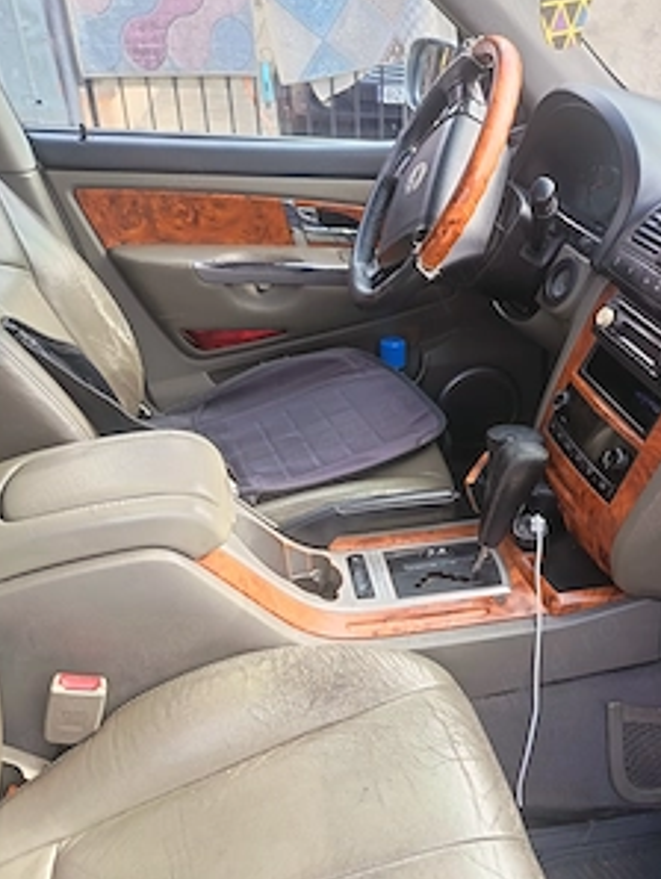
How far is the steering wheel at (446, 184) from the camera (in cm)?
114.9
